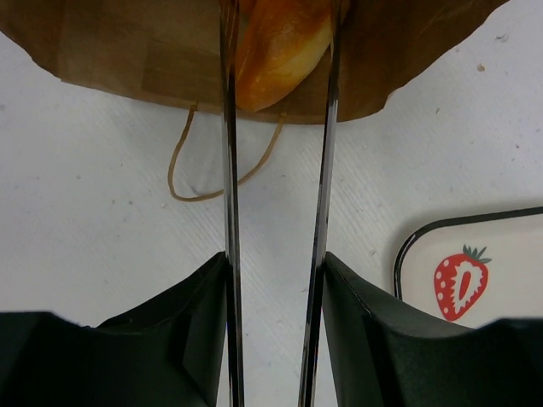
1. Give the depth of the bag @ (x=127, y=49) relative to the camera.
26.8 cm
2. Pixel (x=34, y=245) or the bread @ (x=280, y=49): which one is farther away from the camera?
pixel (x=34, y=245)
3. How far are the bag @ (x=127, y=49) and pixel (x=94, y=85) from each other?
4.2 cm
4. how much behind pixel (x=342, y=375) is pixel (x=336, y=53)
15.4 cm
5. In this picture, how far from the camera is pixel (x=255, y=244)?
29.1 cm
6. Please tell me the depth of pixel (x=94, y=85) as seen from the camera.
27.9 cm
7. Need depth of pixel (x=404, y=320) from the camera.
7.6 cm
